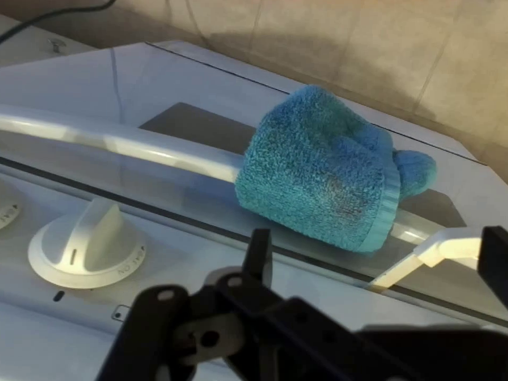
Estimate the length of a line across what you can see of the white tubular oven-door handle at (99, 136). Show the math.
Physical size ≈ 2.0 cm
Edges: (97, 148), (103, 122)
Size in the image = √((103 - 97)² + (148 - 122)²) = 27 px
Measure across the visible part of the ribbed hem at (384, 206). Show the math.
Physical size ≈ 6.6 cm
Edges: (369, 252), (397, 170)
Size in the image = √((397 - 369)² + (252 - 170)²) = 87 px
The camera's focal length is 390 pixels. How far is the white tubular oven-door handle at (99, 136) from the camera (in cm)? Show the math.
Depth = focal length · physical size / size in the image = 390 · 2.0 / 27 = 28.9 cm
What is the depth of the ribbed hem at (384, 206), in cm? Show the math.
Depth = focal length · physical size / size in the image = 390 · 6.6 / 87 = 29.6 cm
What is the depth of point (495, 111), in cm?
97.1
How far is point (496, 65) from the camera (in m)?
0.93
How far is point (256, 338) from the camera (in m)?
0.10
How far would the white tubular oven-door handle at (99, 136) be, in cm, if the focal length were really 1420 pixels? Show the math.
Depth = focal length · physical size / size in the image = 1420 · 2.0 / 27 = 105.2 cm
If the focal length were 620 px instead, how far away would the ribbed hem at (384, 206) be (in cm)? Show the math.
Depth = focal length · physical size / size in the image = 620 · 6.6 / 87 = 47.0 cm
